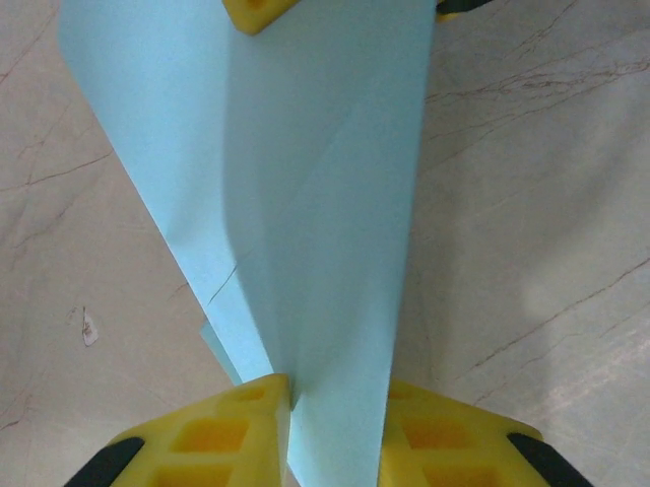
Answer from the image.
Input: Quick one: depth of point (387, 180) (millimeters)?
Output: Approx. 99mm
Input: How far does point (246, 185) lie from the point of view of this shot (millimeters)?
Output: Approx. 110mm
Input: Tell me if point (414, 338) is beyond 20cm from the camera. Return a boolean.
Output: False
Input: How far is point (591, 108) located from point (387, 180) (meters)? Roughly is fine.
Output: Approx. 0.06m
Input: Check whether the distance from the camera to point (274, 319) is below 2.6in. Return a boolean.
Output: False
